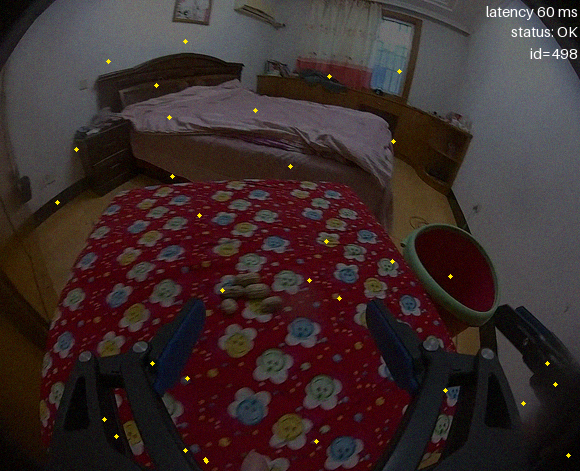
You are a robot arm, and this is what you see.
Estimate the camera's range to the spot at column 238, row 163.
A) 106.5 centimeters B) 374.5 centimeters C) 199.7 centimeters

A) 106.5 centimeters

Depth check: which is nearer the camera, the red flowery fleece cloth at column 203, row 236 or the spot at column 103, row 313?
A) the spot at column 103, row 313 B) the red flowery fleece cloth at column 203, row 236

A) the spot at column 103, row 313

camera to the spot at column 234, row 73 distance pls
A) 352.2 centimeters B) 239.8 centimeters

B) 239.8 centimeters

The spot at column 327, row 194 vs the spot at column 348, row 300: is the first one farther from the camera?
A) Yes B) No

A) Yes

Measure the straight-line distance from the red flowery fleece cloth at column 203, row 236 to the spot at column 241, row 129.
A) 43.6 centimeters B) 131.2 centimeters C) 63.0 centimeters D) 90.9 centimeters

D) 90.9 centimeters

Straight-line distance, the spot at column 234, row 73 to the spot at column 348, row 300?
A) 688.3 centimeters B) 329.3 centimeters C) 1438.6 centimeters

B) 329.3 centimeters

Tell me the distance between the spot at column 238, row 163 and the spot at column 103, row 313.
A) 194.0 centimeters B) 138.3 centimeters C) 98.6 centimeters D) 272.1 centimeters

C) 98.6 centimeters

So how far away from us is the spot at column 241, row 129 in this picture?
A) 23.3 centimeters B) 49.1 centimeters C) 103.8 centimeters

C) 103.8 centimeters

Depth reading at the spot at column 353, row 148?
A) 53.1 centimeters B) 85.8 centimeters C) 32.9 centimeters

B) 85.8 centimeters

